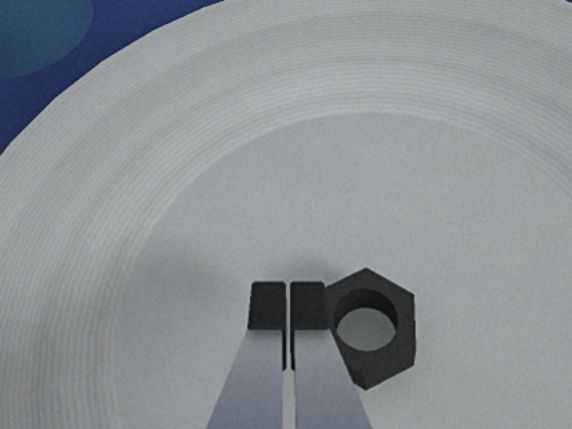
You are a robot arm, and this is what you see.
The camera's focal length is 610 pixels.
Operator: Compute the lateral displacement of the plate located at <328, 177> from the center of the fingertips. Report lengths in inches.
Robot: right by 0.5
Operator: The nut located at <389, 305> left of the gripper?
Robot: no
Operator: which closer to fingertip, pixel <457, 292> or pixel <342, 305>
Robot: pixel <342, 305>
